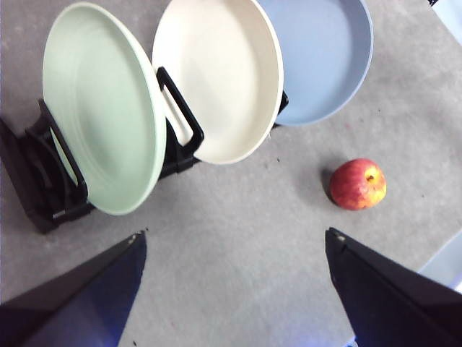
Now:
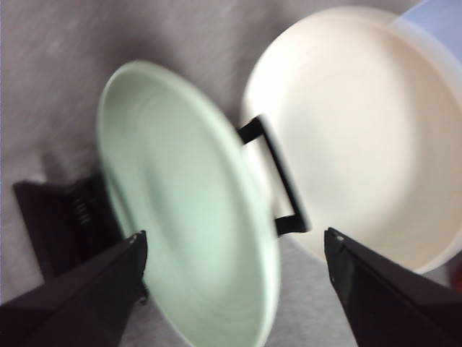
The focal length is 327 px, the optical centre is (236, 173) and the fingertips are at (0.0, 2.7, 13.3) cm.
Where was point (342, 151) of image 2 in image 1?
[219, 83]
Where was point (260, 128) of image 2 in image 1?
[163, 76]
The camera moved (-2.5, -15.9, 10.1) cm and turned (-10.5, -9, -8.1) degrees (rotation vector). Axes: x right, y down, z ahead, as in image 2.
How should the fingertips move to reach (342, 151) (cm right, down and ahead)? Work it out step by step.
In image 1: (219, 83)
Lens distortion: small
Corrected for the turn = (219, 83) rotated by (10.5, 9, 8.1) degrees = (290, 16)
Shift in y = 16 - 151 = -135 px
Pixels from centre = 16 - 173 = -157 px
Depth = (focal length · move down - pixels from centre · move ahead) / shift = (327 · (-15.9) - (-157) · 10.1) / (-135) = (-5199.3 - (-1585.7)) / (-135) = -3613.6 / (-135) = 26.8 cm
Right of the camera = (x - centre x) · depth / focal length = (342 - 236) · 26.8 / 327 = 8.7 cm
Down from the camera = (y - centre y) · depth / focal length = (151 - 173) · 26.8 / 327 = -1.8 cm
From the fingertips = (right, down, depth) - fingertips = (8.7, -1.8, 26.8) - (0.0, 2.7, 13.3) = (8.7, -4.5, 13.5) cm
Between the fingers? no
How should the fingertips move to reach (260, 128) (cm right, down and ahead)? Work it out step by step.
In image 1: (163, 76)
Lens distortion: small
Corrected for the turn = (163, 76) rotated by (10.5, 9, 8.1) degrees = (231, 3)
Shift in y = 3 - 128 = -125 px
Pixels from centre = 3 - 173 = -170 px
Depth = (focal length · move down - pixels from centre · move ahead) / shift = (327 · (-15.9) - (-170) · 10.1) / (-125) = (-5199.3 - (-1717)) / (-125) = -3482.3 / (-125) = 27.9 cm
Right of the camera = (x - centre x) · depth / focal length = (260 - 236) · 27.9 / 327 = 2.0 cm
Down from the camera = (y - centre y) · depth / focal length = (128 - 173) · 27.9 / 327 = -3.8 cm
From the fingertips = (right, down, depth) - fingertips = (2.0, -3.8, 27.9) - (0.0, 2.7, 13.3) = (2.0, -6.5, 14.6) cm
Between the fingers? no
